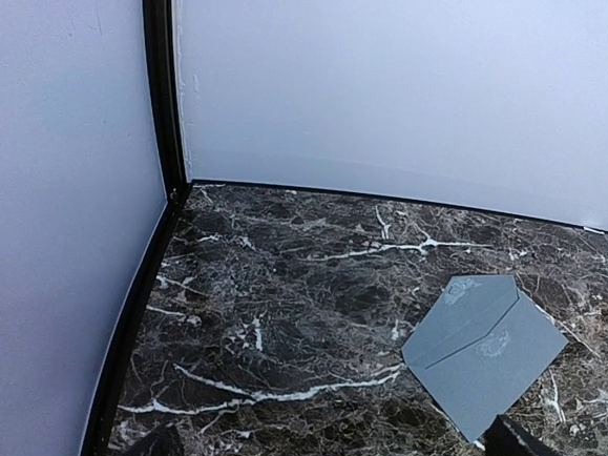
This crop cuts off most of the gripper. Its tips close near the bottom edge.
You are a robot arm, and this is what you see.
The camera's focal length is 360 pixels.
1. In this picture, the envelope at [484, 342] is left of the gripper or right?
right
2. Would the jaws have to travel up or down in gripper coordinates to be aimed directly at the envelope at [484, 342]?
down
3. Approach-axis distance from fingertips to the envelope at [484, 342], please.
around 25.0 centimeters
